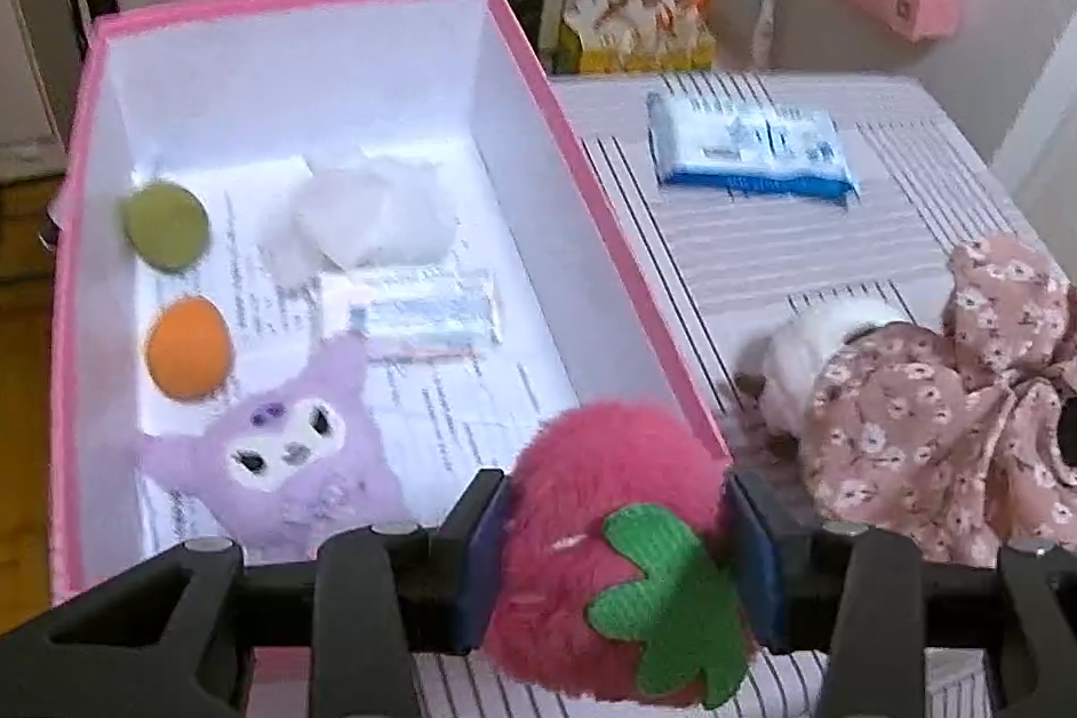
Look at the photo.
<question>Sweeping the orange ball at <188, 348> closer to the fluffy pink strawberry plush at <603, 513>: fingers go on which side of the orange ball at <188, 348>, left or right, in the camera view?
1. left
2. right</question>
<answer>1</answer>
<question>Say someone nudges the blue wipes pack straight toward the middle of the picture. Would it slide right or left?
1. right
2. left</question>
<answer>2</answer>
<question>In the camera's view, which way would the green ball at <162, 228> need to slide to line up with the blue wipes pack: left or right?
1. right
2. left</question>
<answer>1</answer>
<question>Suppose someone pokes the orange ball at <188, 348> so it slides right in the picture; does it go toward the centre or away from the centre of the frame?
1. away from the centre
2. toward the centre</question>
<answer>2</answer>
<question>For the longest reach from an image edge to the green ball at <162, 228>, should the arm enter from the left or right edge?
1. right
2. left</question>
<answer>1</answer>
